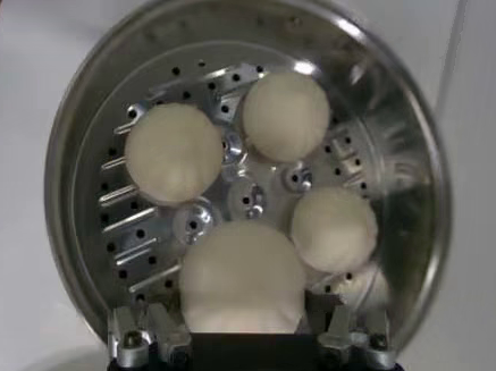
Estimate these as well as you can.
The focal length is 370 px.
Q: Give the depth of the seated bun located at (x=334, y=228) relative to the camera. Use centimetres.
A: 29 cm.
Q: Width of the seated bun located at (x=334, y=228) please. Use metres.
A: 0.07 m.
